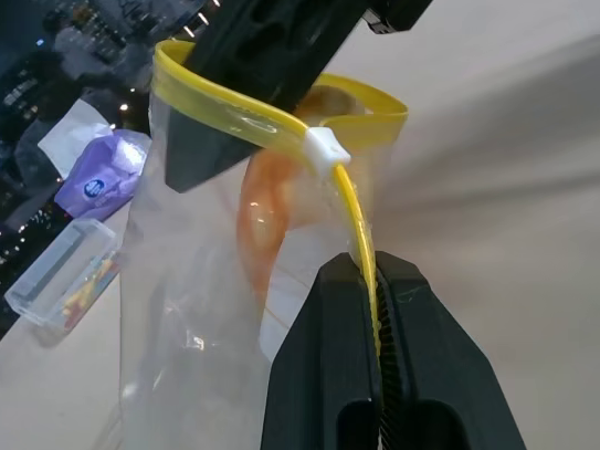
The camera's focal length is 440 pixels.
Q: As seen in the photo, which lies farther from the camera: the spot at (81, 111) or the strip at (356, 223)?
A: The spot at (81, 111).
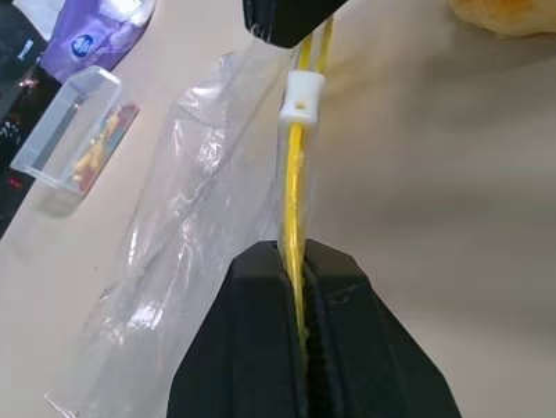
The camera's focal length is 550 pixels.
Q: As seen in the photo, which lies farther from the camera: the small white slider at (301, 97) or the spot at (268, 85)?
A: The spot at (268, 85).
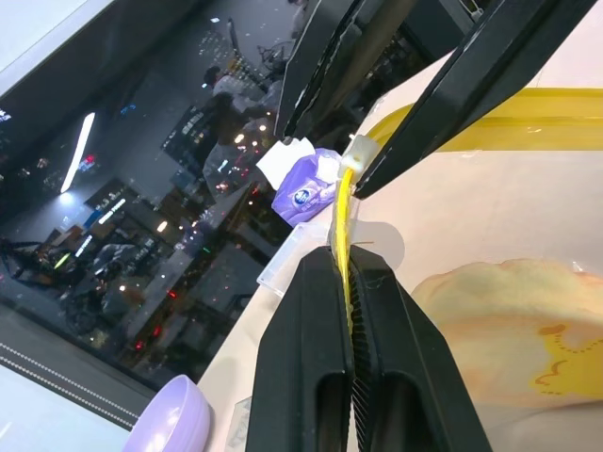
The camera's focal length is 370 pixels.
Q: As seen in the photo, which lies farther from the camera: the orange snack at (513, 324) or the spot at (81, 27)?
A: The spot at (81, 27).
